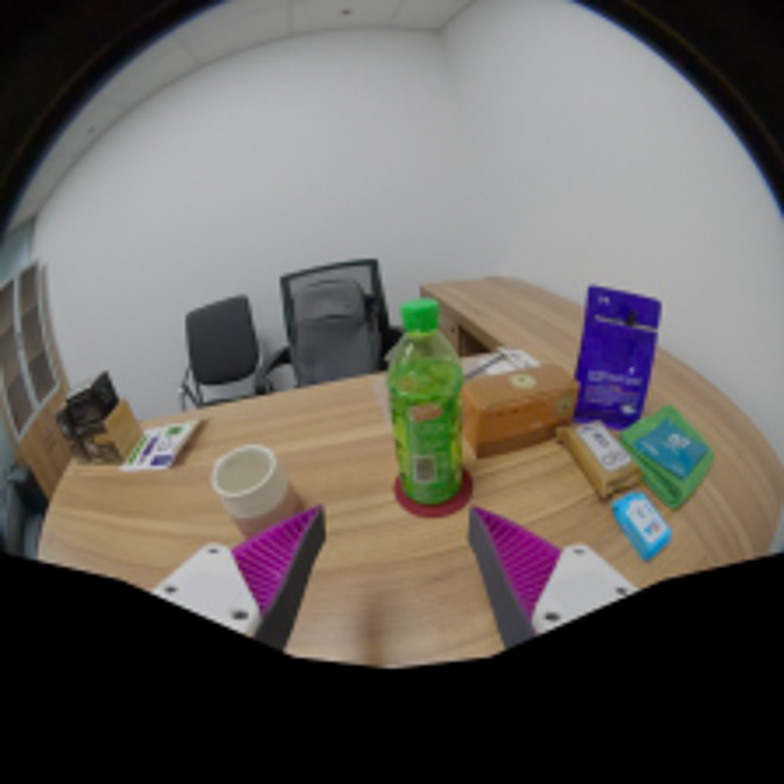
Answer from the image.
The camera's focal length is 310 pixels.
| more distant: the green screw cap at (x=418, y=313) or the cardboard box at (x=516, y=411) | the cardboard box |
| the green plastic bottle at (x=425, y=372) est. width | 5.7 cm |
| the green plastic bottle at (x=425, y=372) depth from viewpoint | 23.0 cm |
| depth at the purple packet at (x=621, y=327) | 31.0 cm |
